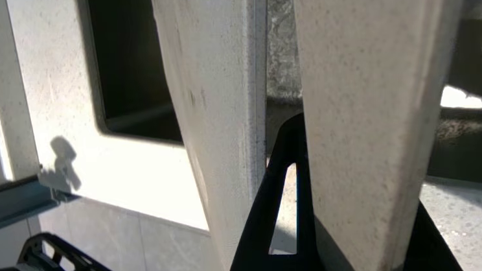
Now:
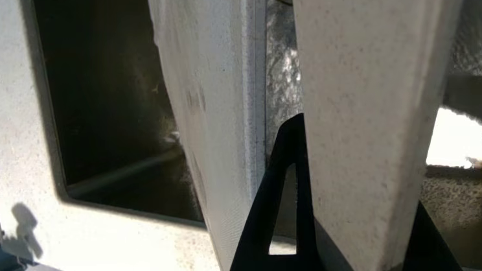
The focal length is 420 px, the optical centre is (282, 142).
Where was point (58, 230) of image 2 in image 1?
[97, 162]
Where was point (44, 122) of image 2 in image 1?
[86, 55]
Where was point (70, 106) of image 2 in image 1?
[111, 41]
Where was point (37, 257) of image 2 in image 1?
[74, 188]
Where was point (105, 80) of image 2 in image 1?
[143, 19]
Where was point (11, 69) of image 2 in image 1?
[54, 2]
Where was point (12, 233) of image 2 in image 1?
[50, 166]
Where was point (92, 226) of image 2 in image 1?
[133, 156]
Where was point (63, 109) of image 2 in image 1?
[104, 43]
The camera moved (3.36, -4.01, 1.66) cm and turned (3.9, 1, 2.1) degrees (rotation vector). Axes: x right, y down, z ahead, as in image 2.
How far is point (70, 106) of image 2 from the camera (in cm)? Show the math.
Match in image 1: (111, 41)
Lens distortion: small
Without the rotation = (111, 41) rotated by (-3.9, -1, -2.1) degrees = (102, 77)
Parallax in x = 102 - 70 = 32 px
Pixels from centre = 102 - 282 = -180 px
Depth = (focal length × move right - pixels from centre × move ahead) / parallax = (420 × 3.36 - (-180) × 1.66) / 32 = (1411.2 - (-298.8)) / 32 = 1710 / 32 = 53.4 cm
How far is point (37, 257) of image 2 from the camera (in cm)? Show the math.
Match in image 1: (74, 188)
Lens distortion: small
Without the rotation = (74, 188) rotated by (-3.9, -1, -2.1) degrees = (65, 226)
Parallax in y = 226 - 257 = -31 px
Pixels from centre = 226 - 142 = 84 px
Depth = (focal length × move down - pixels from centre × move ahead) / parallax = (420 × (-4.01) - 84 × 1.66) / (-31) = (-1684.2 - 139.44) / (-31) = -1823.64 / (-31) = 58.8 cm
